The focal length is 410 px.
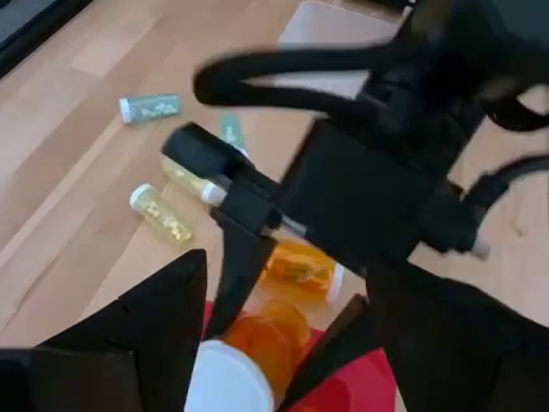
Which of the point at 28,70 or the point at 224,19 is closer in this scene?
the point at 28,70

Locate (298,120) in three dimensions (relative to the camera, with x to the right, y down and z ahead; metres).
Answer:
(0.026, -0.098, 0.475)

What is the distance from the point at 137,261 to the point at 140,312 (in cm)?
29.9

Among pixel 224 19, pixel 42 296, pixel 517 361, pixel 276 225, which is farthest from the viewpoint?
pixel 224 19

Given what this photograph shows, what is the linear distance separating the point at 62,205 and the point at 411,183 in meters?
0.323

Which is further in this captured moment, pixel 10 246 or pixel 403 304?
pixel 10 246

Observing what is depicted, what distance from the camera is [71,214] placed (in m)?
0.366

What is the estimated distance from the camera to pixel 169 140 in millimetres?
190

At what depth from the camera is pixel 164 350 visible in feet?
0.241

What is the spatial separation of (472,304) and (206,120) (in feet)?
1.346

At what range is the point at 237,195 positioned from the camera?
187 millimetres

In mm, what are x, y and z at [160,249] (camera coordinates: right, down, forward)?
(-102, 39, 362)

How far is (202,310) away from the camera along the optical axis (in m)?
0.101

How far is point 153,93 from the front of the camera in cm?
46.6

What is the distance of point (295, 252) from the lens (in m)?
0.340

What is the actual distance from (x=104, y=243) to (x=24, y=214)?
0.081 metres

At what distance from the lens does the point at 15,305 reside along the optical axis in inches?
12.38

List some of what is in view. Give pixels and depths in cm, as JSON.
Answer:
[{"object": "orange bottle", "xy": [233, 371], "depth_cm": 17.2}]
